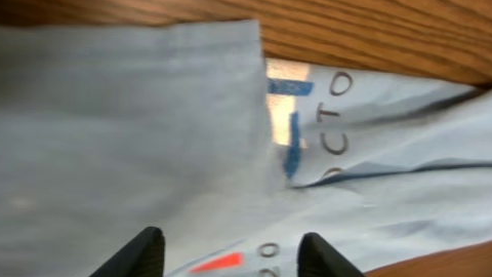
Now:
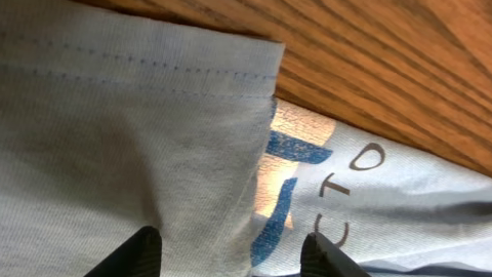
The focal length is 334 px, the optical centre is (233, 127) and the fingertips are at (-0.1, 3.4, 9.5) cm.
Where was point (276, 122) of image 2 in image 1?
[269, 72]
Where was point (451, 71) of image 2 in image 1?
[374, 9]
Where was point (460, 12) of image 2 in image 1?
out of view
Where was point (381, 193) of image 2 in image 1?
[363, 109]
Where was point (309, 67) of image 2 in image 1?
[279, 32]
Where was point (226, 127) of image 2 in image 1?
[237, 82]
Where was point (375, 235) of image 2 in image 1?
[367, 137]
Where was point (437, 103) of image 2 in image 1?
[375, 34]
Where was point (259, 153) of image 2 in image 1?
[265, 95]
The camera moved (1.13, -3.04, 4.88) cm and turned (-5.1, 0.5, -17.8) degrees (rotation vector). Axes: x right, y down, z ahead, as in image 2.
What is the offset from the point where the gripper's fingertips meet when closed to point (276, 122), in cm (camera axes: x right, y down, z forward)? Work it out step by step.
Same point in image 1: (269, 72)
Lens distortion: small
Without the rotation = (269, 72) rotated by (5.1, -0.5, 17.8) degrees = (287, 55)
Disparity in y = 55 - 122 = -67 px
Pixels from centre = 55 - 127 = -72 px
Depth = (focal length · move down - pixels from centre · move ahead) / disparity = (334 · (-3.04) - (-72) · 4.88) / (-67) = (-1015.36 - (-351.36)) / (-67) = -664 / (-67) = 9.9 cm
Right of the camera = (x - centre x) · depth / focal length = (276 - 233) · 9.9 / 334 = 1.3 cm
Down from the camera = (y - centre y) · depth / focal length = (122 - 127) · 9.9 / 334 = -0.1 cm
Offset = (right, down, depth) - fingertips = (1.3, -0.1, 9.9) - (-0.1, 3.4, 9.5) = (1.4, -3.5, 0.4) cm
Between the fingers? no
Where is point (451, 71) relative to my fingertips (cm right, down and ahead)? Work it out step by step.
Same point in image 1: (374, 9)
Lens distortion: small
Without the rotation = (374, 9) rotated by (5.1, -0.5, 17.8) degrees = (409, 26)
Disparity in y = 26 - 71 = -45 px
Pixels from centre = 26 - 127 = -101 px
Depth = (focal length · move down - pixels from centre · move ahead) / disparity = (334 · (-3.04) - (-101) · 4.88) / (-45) = (-1015.36 - (-492.88)) / (-45) = -522.48 / (-45) = 11.6 cm
Right of the camera = (x - centre x) · depth / focal length = (451 - 233) · 11.6 / 334 = 7.6 cm
Down from the camera = (y - centre y) · depth / focal length = (71 - 127) · 11.6 / 334 = -1.9 cm
Offset = (right, down, depth) - fingertips = (7.6, -1.9, 11.6) - (-0.1, 3.4, 9.5) = (7.7, -5.3, 2.1) cm
Between the fingers? no
